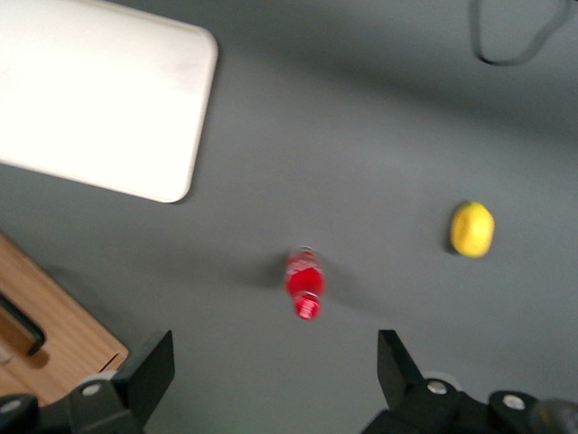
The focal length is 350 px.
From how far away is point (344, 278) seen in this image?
592 millimetres

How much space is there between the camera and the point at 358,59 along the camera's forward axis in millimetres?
529

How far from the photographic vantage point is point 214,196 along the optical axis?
56.8 centimetres

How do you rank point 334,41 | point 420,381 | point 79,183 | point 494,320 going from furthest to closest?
1. point 494,320
2. point 79,183
3. point 334,41
4. point 420,381

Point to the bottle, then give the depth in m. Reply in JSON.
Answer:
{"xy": [305, 282], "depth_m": 0.445}

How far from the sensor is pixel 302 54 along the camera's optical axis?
528mm

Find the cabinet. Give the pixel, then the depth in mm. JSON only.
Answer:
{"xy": [54, 316], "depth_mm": 545}

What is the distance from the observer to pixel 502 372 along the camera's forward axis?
62.5 cm

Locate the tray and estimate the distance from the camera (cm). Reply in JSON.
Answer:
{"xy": [172, 109], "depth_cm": 54.2}

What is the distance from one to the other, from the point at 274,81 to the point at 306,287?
0.317 m

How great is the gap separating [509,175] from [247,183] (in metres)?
0.427

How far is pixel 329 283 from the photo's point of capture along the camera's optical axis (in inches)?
23.39

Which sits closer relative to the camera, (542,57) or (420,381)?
(420,381)

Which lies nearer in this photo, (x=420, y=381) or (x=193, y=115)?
(x=420, y=381)

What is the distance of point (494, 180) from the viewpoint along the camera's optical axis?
563mm

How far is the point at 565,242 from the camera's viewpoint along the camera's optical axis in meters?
0.582

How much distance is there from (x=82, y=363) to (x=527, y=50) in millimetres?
832

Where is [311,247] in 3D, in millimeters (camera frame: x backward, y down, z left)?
(-582, 50, -30)

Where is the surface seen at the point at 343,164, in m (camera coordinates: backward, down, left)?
(-0.558, -0.085, -0.081)

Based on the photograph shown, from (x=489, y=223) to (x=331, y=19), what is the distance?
391 millimetres

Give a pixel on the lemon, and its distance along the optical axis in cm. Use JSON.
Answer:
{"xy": [472, 229], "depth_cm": 52.6}
